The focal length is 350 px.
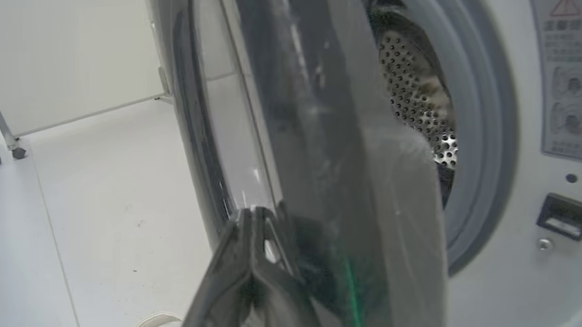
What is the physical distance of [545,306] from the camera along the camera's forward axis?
0.616 ft

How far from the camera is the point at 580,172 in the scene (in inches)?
6.22

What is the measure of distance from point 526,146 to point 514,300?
89 millimetres

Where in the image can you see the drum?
(417,93)

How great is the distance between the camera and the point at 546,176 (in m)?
0.17

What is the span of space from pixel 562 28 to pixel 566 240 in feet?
0.31

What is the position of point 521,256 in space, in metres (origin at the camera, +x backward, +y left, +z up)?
(-0.187, -0.117, -0.048)

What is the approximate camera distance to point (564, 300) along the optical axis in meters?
0.18

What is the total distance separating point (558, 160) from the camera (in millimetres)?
162

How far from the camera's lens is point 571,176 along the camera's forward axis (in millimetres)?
161

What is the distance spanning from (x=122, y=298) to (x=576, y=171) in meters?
0.79

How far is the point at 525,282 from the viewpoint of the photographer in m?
0.19

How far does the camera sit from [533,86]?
158 mm

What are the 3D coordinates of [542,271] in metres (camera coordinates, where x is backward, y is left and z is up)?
(-0.183, -0.125, -0.054)
